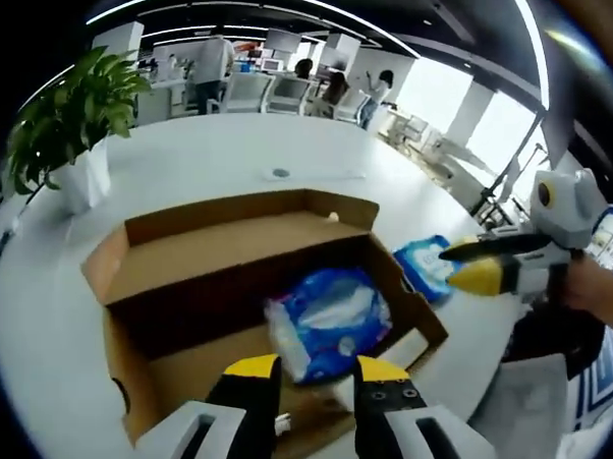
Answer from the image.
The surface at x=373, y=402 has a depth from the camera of 6 cm.
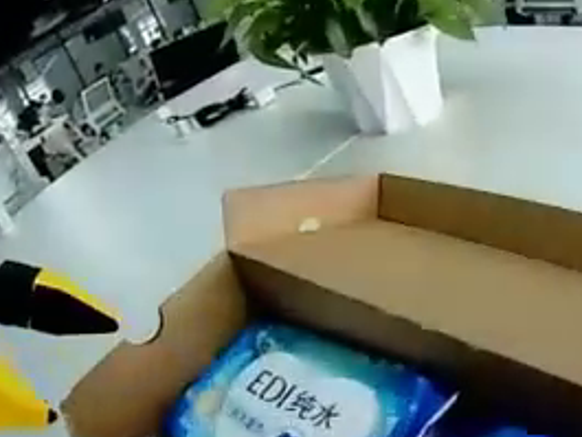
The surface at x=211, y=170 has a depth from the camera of 75 cm.
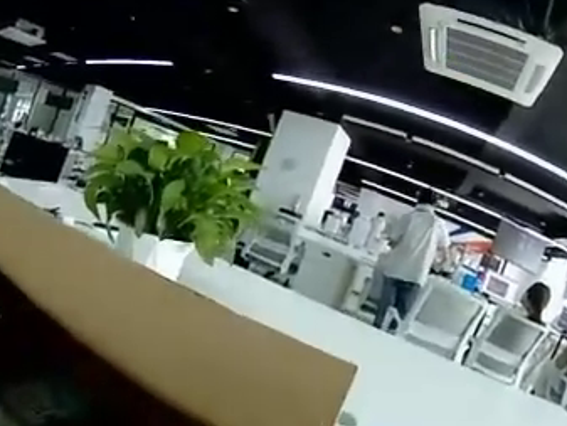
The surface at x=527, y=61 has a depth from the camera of 174 cm.
